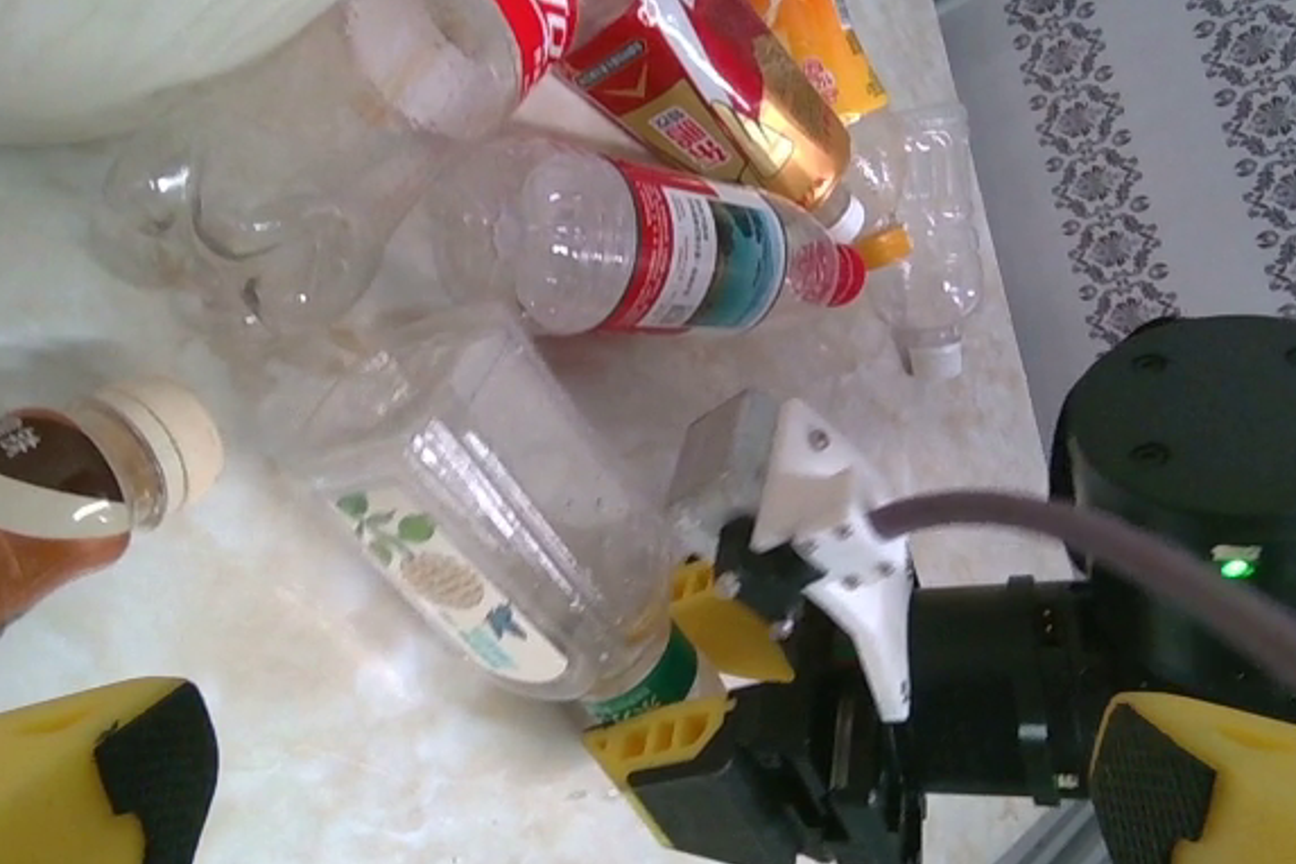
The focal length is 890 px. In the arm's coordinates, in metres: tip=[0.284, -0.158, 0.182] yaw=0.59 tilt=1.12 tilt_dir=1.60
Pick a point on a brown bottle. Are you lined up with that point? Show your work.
Brown bottle: at (39, 500)
Where the gripper would land if lowered straight down: (93, 754)
Error right in the picture ≈ -0.033 m
Error up in the picture ≈ 0.044 m
Picture right, in the arm's axes = (cos(yaw), sin(yaw)) = (cos(0.59), sin(0.59)) = (0.831, 0.556)
Picture up, in the arm's axes = (-sin(yaw), cos(yaw)) = (-0.556, 0.831)
Move = error right · picture right + error up · picture up = -0.033 · (0.831, 0.556) + 0.044 · (-0.556, 0.831) = (-0.052, 0.018) m
New position = tip + move = (0.284, -0.158) + (-0.052, 0.018) = (0.232, -0.140) m
Length of the move = √((-0.052)² + 0.018²) = 0.055 m
Lined up (within 0.02 m)? 0.055 ≥ 0.02, so no
